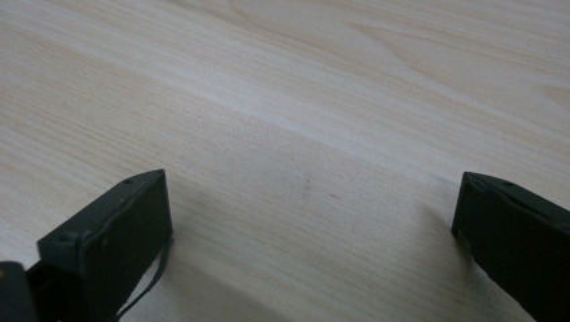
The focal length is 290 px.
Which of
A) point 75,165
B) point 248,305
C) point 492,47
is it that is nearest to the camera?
point 248,305

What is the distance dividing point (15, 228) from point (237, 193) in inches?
3.00

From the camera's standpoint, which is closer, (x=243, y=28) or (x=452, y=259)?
(x=452, y=259)

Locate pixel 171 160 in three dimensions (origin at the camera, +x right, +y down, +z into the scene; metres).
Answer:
(-0.043, 0.000, 0.111)

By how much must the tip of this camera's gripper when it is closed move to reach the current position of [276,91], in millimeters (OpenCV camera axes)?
(-12, -36, 12)

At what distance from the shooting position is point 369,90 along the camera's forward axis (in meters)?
0.12

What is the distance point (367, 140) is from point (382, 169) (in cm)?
1.3

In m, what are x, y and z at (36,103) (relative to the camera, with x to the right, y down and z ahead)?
(-0.105, -0.024, 0.123)

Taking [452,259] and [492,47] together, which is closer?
[452,259]

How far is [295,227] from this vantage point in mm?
100

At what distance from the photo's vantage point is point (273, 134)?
116 millimetres

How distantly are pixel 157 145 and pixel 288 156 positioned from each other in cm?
5.1

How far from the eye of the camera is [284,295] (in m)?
0.09

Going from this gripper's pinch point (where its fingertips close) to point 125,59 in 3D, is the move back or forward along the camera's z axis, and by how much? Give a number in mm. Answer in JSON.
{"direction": "forward", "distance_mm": 21}

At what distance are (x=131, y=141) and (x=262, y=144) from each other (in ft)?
0.17

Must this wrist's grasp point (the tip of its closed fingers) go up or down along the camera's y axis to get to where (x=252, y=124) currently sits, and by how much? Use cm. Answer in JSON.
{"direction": "up", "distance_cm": 2.1}

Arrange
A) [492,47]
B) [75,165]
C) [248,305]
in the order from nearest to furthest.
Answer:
[248,305], [75,165], [492,47]

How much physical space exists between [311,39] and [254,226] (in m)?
0.09

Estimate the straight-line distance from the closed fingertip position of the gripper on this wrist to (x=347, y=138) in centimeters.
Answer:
2.2

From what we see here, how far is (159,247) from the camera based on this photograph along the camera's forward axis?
0.08 metres

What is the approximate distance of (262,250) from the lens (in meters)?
0.10

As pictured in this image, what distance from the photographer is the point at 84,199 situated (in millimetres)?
104

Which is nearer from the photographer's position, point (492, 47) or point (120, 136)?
point (120, 136)

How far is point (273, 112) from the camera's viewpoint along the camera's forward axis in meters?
0.12

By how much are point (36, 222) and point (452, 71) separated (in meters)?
0.17

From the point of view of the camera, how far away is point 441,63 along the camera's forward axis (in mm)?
132

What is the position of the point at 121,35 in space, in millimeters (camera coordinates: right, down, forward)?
(-79, -61, 140)
